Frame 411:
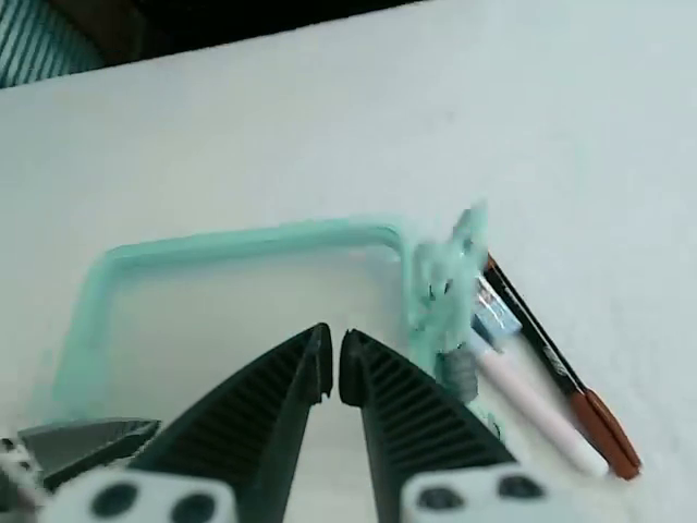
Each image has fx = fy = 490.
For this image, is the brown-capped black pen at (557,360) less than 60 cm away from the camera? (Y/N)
Y

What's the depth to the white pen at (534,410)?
About 24.3 cm

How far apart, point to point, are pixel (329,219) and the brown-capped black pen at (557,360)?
About 15.2 cm

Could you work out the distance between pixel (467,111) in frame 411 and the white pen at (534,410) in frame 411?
About 18.5 cm

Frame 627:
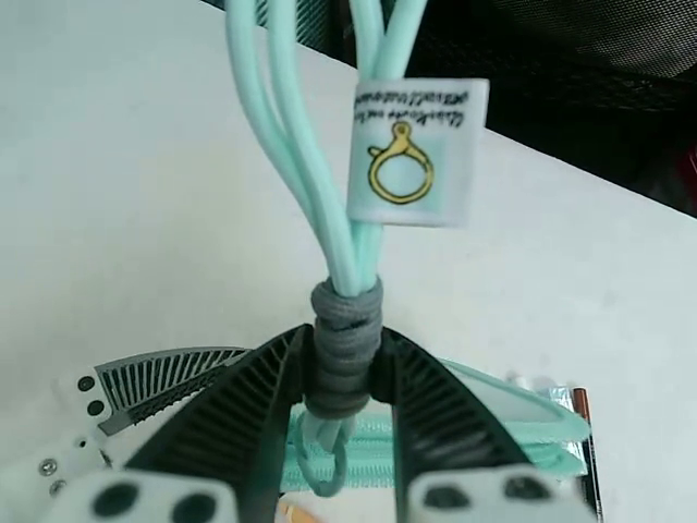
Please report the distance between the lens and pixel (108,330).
About 36.5 cm

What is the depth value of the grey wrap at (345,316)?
About 12.0 cm

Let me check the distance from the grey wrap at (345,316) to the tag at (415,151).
About 4.3 cm

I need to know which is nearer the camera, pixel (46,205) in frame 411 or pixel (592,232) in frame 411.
Pixel (592,232) in frame 411

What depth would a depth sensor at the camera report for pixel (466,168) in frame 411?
About 30.2 cm

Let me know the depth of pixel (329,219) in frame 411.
About 30.5 cm

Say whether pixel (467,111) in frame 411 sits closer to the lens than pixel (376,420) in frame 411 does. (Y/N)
N

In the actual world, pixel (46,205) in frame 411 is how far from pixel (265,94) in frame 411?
About 17.1 cm

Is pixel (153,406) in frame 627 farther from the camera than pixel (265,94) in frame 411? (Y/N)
N

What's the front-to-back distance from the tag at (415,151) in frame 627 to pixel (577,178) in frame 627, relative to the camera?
About 34.0 cm

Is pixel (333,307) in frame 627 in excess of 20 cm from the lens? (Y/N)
N

